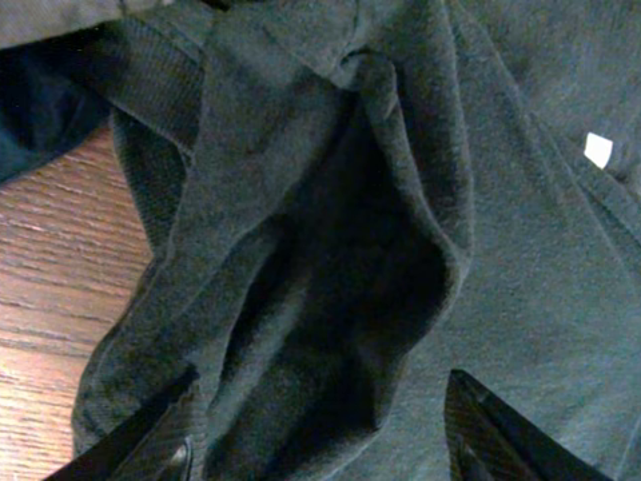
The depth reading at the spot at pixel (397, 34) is 11.2 cm.
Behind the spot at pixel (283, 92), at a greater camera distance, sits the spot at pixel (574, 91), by 3.4 cm.
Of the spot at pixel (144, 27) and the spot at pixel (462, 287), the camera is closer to the spot at pixel (144, 27).
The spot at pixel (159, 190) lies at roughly 11.6 cm from the camera.
